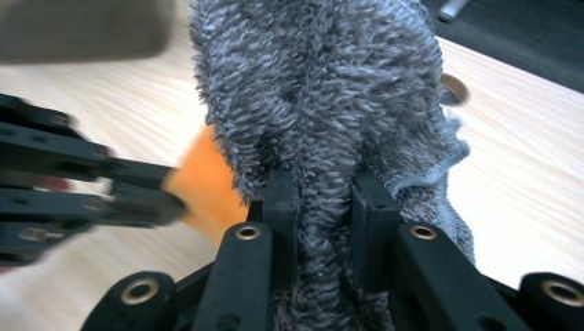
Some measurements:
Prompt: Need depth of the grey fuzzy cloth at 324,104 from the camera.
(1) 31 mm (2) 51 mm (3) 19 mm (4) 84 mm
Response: (4) 84 mm

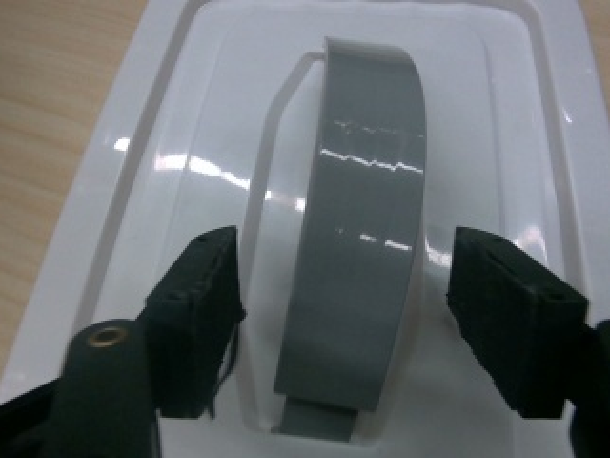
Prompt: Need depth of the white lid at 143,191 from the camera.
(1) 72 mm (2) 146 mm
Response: (2) 146 mm

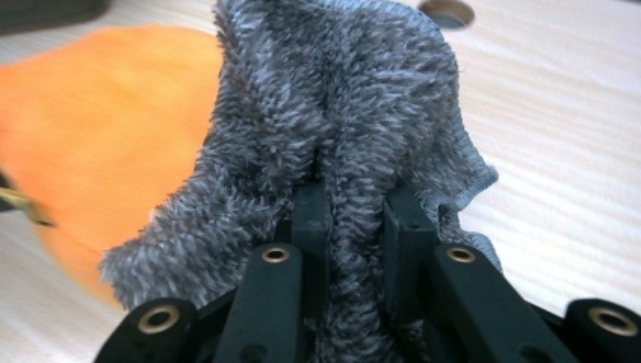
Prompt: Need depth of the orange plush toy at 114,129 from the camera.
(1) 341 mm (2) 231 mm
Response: (2) 231 mm

